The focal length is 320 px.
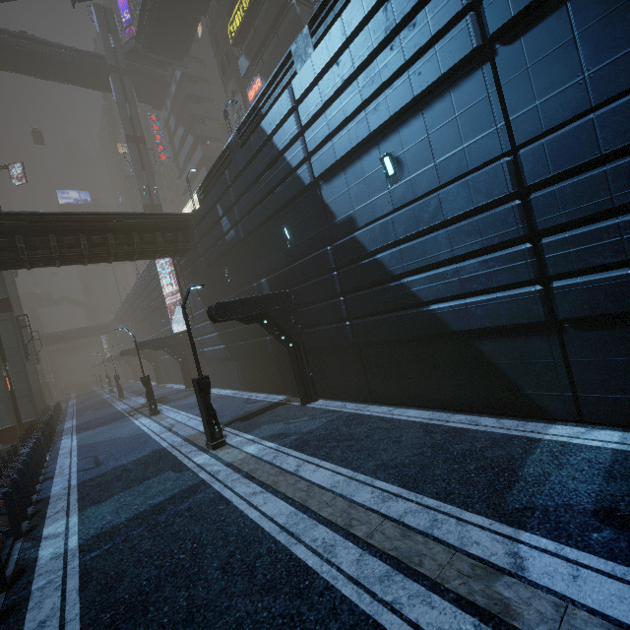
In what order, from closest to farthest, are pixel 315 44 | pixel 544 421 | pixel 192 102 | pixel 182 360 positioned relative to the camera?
pixel 544 421 → pixel 315 44 → pixel 182 360 → pixel 192 102

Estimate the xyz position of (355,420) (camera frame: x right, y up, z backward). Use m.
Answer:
(1.32, -3.42, -10.17)

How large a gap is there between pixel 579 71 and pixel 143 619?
1148 cm

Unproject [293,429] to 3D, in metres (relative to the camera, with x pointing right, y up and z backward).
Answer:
(-0.72, -3.93, -10.78)

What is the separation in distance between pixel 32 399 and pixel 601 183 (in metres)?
32.1

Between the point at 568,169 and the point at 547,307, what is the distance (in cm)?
269

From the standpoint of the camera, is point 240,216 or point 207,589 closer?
point 207,589

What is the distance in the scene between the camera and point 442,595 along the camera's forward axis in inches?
151

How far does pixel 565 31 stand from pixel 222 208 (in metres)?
14.8

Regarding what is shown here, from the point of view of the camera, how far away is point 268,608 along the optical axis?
419cm

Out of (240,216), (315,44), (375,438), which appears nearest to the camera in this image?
(375,438)

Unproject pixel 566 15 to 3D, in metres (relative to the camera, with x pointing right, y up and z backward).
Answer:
(4.57, 5.44, -5.72)

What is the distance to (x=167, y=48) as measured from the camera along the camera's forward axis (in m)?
37.1

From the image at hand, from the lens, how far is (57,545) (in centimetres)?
708

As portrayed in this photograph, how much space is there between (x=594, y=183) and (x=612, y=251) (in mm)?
1276

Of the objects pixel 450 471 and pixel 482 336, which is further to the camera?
pixel 482 336

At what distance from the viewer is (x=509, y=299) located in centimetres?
714

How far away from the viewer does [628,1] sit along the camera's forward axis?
5141 mm

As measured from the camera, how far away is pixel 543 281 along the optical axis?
6.76m

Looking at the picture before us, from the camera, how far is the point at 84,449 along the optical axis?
50.1ft

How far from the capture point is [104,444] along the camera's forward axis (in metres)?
15.2

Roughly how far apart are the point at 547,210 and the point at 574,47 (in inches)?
111

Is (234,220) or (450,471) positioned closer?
(450,471)
